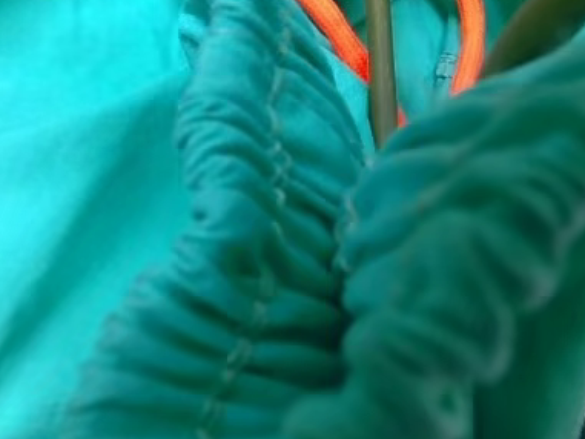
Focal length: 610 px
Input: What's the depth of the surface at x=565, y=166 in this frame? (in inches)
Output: Its depth is about 2.3 in.
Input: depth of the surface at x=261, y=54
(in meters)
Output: It's roughly 0.075 m from the lens.
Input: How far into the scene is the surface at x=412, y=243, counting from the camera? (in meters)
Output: It's 0.062 m away.
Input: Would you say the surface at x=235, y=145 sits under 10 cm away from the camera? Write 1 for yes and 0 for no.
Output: 1
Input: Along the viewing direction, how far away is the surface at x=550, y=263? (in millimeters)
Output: Depth: 61 mm.
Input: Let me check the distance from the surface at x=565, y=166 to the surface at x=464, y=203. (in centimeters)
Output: Roughly 1.1 cm.
